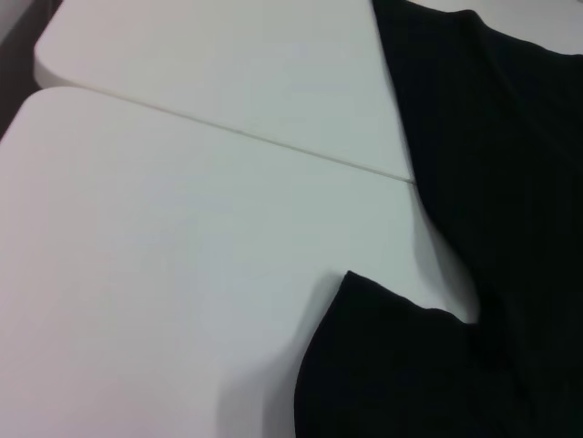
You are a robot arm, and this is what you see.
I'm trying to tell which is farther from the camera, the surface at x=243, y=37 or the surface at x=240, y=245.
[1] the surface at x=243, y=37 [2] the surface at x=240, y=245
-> [1]
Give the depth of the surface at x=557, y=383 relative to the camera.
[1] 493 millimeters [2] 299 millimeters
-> [2]
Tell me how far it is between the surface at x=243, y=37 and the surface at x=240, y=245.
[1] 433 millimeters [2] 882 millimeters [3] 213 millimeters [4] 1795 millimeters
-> [3]
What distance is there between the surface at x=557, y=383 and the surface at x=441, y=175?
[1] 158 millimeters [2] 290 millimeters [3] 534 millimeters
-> [1]
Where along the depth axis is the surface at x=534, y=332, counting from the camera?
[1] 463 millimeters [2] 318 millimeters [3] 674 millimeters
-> [2]
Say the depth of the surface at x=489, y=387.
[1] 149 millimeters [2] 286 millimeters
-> [2]
